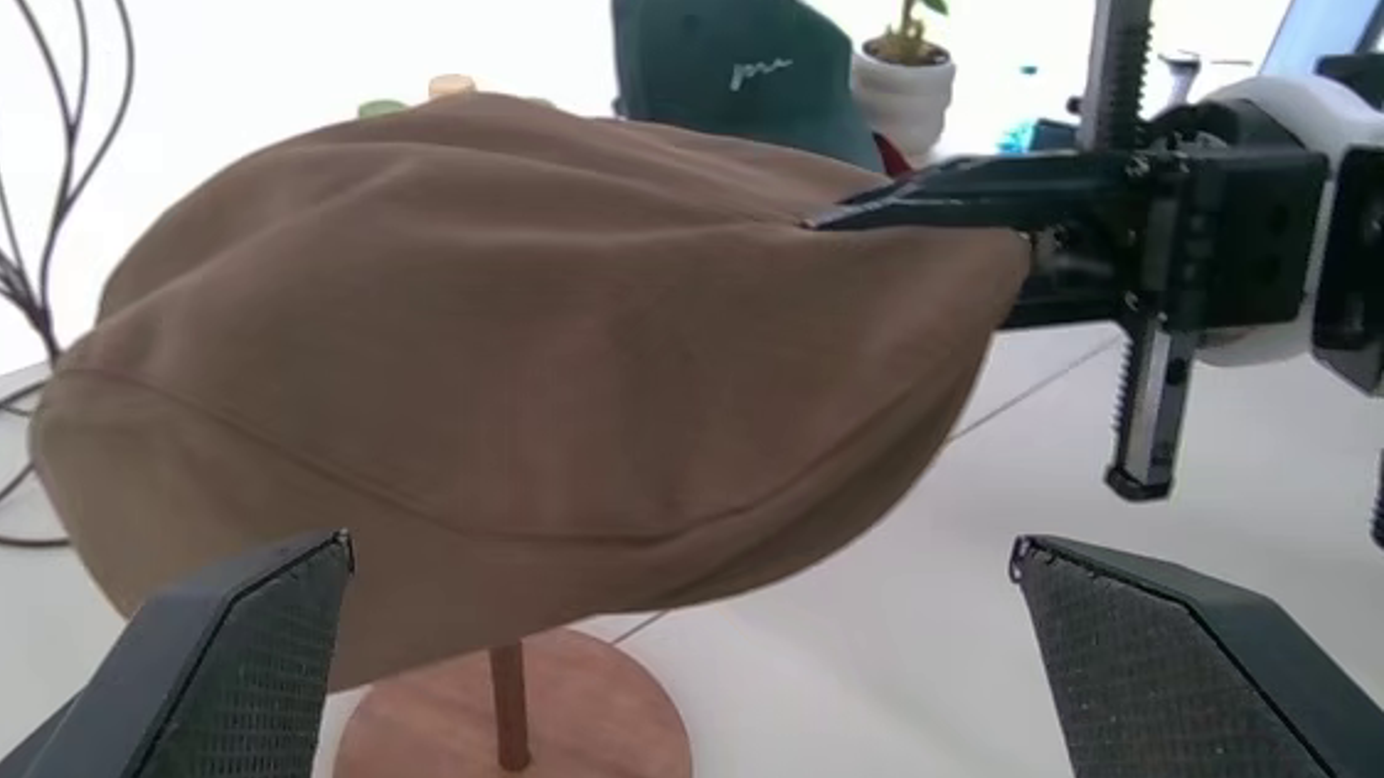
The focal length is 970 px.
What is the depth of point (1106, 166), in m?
0.213
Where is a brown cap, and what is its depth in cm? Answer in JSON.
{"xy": [523, 363], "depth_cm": 18.9}
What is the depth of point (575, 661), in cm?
42.4
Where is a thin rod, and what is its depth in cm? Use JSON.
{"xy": [508, 705], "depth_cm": 36.2}
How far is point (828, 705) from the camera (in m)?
0.418
